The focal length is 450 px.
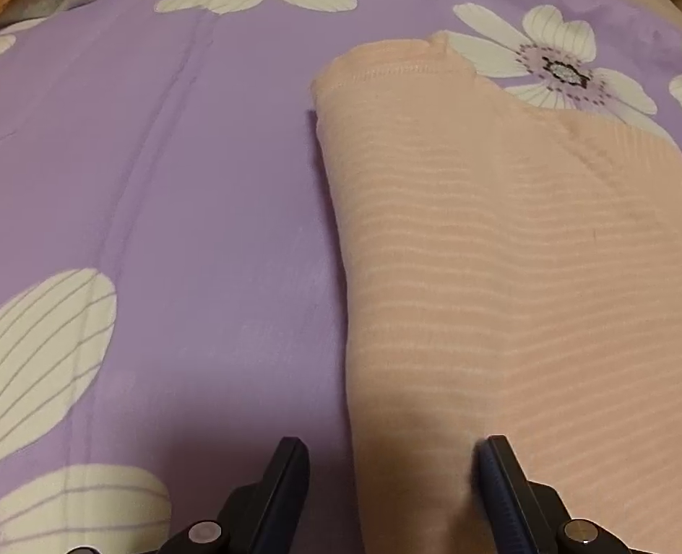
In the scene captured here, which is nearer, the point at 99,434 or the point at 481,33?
the point at 99,434

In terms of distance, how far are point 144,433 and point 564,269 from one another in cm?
14.7

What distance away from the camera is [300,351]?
0.466 ft

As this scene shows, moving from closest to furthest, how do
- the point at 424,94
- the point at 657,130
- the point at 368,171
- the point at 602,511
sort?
the point at 602,511 < the point at 368,171 < the point at 424,94 < the point at 657,130

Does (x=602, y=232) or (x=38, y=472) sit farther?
(x=602, y=232)

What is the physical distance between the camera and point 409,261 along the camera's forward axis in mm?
127

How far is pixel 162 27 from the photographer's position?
27.5cm

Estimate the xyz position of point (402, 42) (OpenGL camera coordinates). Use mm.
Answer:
(26, 112, -190)

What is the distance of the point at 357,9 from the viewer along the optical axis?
32.9cm

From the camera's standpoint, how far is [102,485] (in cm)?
10.7

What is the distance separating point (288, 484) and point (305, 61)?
247 millimetres

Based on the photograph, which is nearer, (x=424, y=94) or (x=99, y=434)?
(x=99, y=434)

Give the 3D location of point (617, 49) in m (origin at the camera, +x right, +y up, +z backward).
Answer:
(0.297, 0.273, -0.387)

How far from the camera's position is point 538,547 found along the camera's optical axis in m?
0.062

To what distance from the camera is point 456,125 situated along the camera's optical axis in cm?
16.8

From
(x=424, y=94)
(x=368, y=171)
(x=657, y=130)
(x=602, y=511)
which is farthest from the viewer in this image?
(x=657, y=130)

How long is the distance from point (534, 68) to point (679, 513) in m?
0.339

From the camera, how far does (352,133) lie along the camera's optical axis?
0.519 ft

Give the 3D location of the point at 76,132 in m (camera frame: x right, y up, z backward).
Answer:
(-0.140, 0.079, -0.197)

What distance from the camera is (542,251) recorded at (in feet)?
0.469

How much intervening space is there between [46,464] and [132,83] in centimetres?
21.0

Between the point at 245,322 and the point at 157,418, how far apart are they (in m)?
0.043

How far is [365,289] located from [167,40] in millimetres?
254
